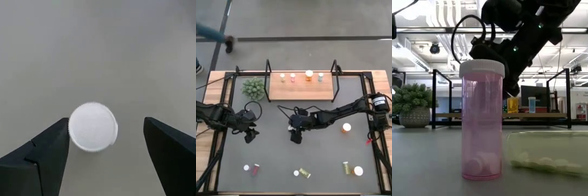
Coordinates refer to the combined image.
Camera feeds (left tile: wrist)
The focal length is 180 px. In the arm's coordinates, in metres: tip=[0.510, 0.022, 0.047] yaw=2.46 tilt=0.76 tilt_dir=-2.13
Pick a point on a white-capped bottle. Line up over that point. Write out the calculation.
White-capped bottle: pixel (92, 126)
Going straight down, the gripper lands at: (111, 127)
Offset right in the picture: about -0.010 m
Offset up in the picture: about -0.003 m
Picture right, in the arm's axes = (cos(yaw), sin(yaw)) = (cos(2.46), sin(2.46)) = (-0.777, 0.630)
Picture up, in the arm's axes = (-sin(yaw), cos(yaw)) = (-0.630, -0.777)
Move = offset right * picture right + offset up * picture up = -0.010 * (-0.777, 0.630) + (-0.003) * (-0.630, -0.777) = (0.010, -0.004) m
New position = tip + move = (0.510, 0.022) + (0.010, -0.004) = (0.520, 0.018) m
Distance to move = sqrt(0.010^2 + (-0.004)^2) = 0.011 m
Lined up before the move (within 0.02 m)? 0.011 < 0.02, so yes
